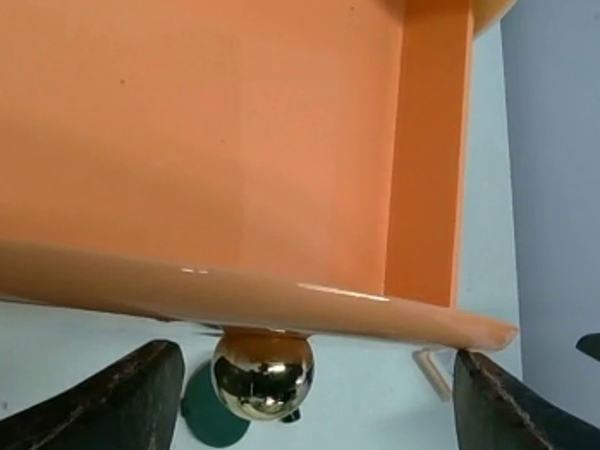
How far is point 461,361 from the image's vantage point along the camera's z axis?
0.447ft

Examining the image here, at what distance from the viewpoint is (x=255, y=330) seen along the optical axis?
0.14m

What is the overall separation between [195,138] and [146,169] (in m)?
0.02

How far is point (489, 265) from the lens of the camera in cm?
71.5

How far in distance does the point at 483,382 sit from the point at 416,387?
0.48 meters

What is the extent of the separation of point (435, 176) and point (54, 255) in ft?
0.56

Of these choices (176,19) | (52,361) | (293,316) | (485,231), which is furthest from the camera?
(485,231)

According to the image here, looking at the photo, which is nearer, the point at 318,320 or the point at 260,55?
the point at 318,320

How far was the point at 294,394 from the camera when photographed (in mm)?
146

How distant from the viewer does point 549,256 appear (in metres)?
0.79

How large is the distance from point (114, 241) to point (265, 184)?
2.10 inches

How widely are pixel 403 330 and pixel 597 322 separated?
707 mm

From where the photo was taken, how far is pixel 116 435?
111 mm

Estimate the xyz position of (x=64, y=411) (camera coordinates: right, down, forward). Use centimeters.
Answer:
(-3.6, 2.8, 10.2)

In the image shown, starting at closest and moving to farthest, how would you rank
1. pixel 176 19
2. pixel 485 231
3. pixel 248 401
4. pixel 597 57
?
pixel 248 401
pixel 176 19
pixel 485 231
pixel 597 57

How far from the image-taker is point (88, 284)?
0.09 meters

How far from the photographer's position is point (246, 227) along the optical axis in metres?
0.19

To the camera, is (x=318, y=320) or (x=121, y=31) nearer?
(x=318, y=320)

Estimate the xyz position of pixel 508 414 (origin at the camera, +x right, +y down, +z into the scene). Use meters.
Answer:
(0.032, 0.029, 0.100)

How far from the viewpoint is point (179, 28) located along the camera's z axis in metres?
0.17

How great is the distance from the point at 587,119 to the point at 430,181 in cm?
61.6

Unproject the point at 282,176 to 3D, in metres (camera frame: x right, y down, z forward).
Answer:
(-0.005, -0.014, 0.201)
